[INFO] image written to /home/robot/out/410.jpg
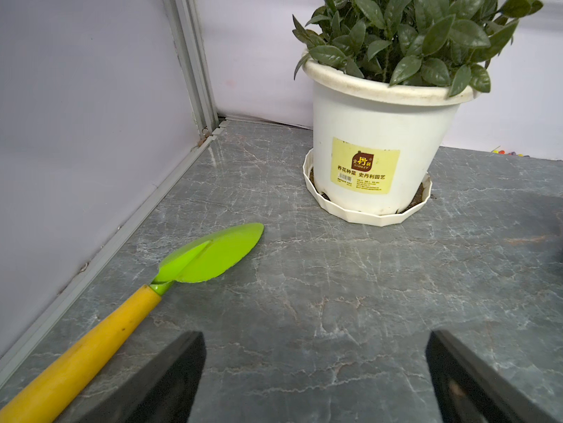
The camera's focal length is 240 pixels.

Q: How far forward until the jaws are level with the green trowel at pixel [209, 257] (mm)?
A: approx. 108 millimetres
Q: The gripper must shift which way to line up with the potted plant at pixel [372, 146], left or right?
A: right
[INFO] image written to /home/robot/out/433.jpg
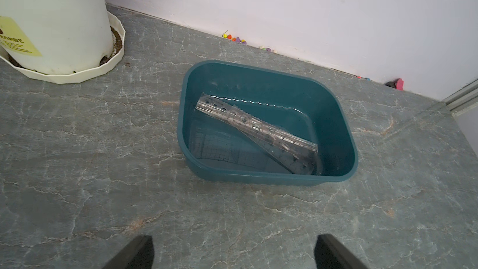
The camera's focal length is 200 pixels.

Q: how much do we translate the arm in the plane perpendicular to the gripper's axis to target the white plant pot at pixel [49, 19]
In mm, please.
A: left: 204 millimetres, up: 96 millimetres
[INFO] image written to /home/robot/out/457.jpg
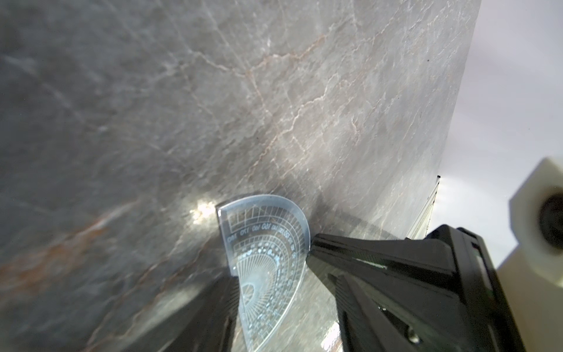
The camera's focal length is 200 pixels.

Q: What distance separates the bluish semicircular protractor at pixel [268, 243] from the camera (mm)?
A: approx. 108 millimetres
